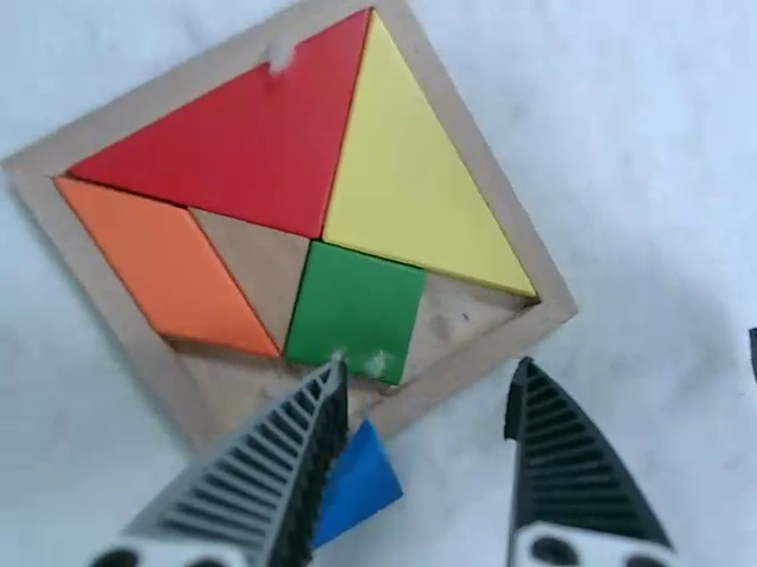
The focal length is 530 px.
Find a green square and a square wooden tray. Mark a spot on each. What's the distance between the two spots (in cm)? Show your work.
Green square: pixel (356, 307), depth ~ 15.7 cm
Square wooden tray: pixel (136, 323), depth ~ 14.8 cm
Difference in the image plane ~ 6.0 cm
Depth difference = 15.7 - 14.8 = 0.9 cm
Straight-line distance = sqrt(difference in the image plane**2 + depth difference**2) = sqrt(6.0**2 + 0.9**2) = 6.1 cm
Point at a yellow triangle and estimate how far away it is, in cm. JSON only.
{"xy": [408, 190], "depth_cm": 15.9}
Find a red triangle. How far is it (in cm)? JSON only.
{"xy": [250, 142], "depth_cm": 15.2}
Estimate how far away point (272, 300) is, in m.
0.154
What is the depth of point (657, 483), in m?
0.182
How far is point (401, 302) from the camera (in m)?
0.159
